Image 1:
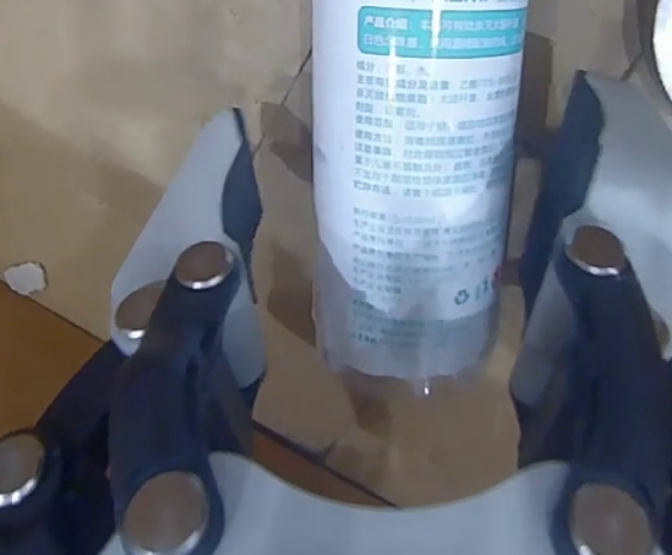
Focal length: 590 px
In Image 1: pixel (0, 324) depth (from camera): 0.17 meters.
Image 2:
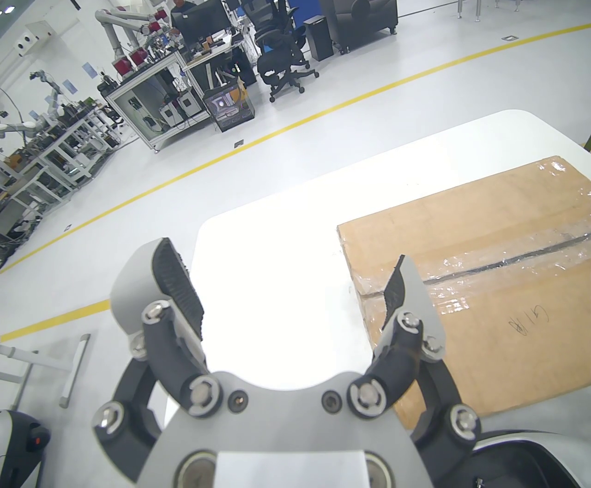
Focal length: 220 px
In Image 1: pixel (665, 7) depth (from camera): 0.10 meters.
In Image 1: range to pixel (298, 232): 0.15 meters.
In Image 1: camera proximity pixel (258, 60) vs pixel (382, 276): Pixel (382, 276).
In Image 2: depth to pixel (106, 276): 1.90 meters.
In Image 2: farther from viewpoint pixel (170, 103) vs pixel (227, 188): Pixel (170, 103).
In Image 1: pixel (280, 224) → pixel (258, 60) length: 0.04 meters.
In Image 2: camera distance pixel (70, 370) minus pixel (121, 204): -1.24 meters.
